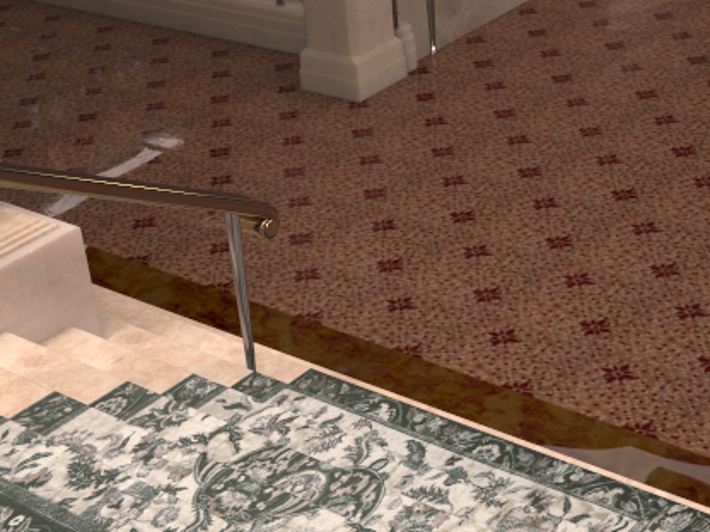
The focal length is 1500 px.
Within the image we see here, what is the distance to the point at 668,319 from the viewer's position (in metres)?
6.27

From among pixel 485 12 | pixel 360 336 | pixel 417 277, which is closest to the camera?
pixel 360 336

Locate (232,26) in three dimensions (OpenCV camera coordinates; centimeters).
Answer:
(-78, -152, 975)

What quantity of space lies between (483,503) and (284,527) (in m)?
0.73

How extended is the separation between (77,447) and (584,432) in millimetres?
2010

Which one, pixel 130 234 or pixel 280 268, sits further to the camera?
pixel 130 234

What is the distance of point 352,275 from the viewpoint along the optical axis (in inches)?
270

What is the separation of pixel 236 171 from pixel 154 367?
2.72 m

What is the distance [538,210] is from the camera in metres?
7.26

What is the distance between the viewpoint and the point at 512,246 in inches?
274

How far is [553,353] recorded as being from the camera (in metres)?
6.11

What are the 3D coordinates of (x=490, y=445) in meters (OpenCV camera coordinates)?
(0.48, 0.64, 5.31)

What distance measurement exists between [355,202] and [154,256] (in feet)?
3.46

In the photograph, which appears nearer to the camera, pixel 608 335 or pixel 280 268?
pixel 608 335

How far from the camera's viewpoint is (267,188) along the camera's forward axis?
7762 mm

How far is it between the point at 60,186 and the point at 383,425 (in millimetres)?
1397

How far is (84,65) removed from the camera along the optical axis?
9.66m

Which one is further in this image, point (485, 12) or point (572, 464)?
point (485, 12)

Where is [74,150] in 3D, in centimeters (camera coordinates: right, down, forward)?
(-157, -64, 843)

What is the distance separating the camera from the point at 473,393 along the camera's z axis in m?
5.90

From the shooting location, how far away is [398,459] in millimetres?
4763

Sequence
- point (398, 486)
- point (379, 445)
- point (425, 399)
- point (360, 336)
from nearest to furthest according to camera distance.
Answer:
point (398, 486)
point (379, 445)
point (425, 399)
point (360, 336)

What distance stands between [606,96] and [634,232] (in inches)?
64.9
